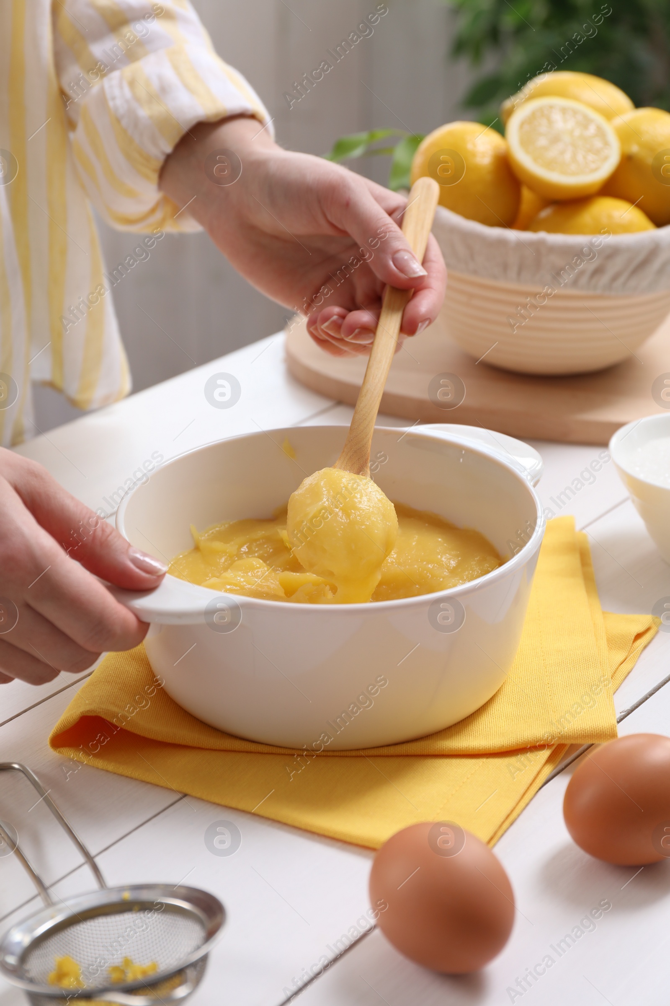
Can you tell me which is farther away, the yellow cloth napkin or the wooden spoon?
The wooden spoon
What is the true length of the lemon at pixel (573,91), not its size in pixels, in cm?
Around 7.3 centimetres
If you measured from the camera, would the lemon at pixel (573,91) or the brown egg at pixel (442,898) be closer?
The brown egg
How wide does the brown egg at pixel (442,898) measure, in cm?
Around 4.6 centimetres
